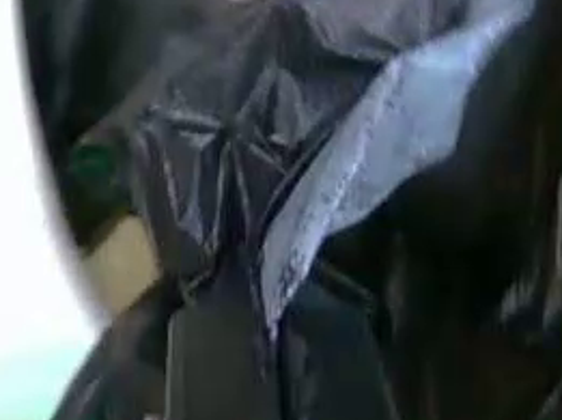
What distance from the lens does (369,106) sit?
0.414ft

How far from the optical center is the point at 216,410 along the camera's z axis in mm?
100

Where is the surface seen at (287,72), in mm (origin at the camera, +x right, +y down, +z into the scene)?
(1, -18, 128)

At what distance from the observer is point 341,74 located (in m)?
0.129

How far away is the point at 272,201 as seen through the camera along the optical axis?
126mm

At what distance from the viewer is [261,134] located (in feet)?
0.417

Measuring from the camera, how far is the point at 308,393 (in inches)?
4.13

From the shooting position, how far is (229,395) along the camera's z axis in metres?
0.103

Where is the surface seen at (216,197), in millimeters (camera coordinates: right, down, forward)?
(-12, -2, 127)

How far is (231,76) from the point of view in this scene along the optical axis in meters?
0.128

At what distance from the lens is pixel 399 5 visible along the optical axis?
0.435 feet

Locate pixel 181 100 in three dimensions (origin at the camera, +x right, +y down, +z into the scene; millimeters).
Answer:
(-18, -15, 128)

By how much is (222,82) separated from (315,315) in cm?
3.6
